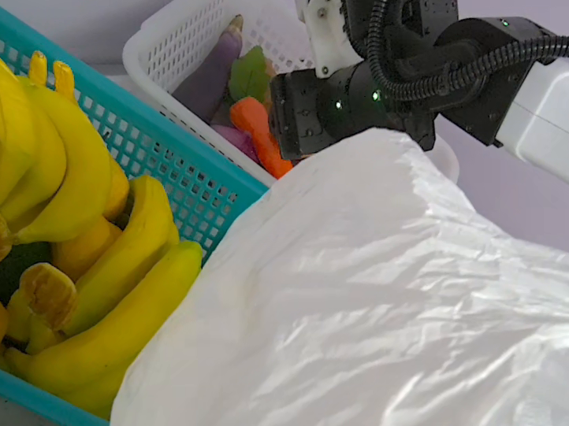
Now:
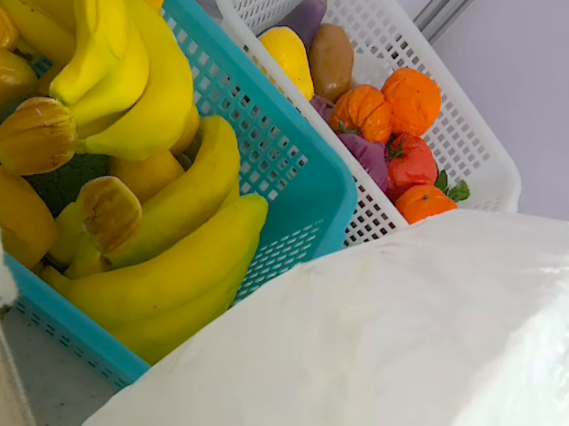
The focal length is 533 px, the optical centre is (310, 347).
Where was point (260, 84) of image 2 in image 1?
[180, 137]
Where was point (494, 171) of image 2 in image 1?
[431, 157]
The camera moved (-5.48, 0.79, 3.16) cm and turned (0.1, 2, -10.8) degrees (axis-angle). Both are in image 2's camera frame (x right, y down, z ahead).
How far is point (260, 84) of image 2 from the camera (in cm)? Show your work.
Same point in image 1: (180, 137)
Lens distortion: small, but non-square pixels can throw off triangulation
Estimated depth ≈ 42.1 cm
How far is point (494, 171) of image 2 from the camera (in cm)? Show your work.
Same point in image 1: (431, 157)
Lens distortion: small, but non-square pixels can throw off triangulation
Estimated depth ≈ 65.3 cm
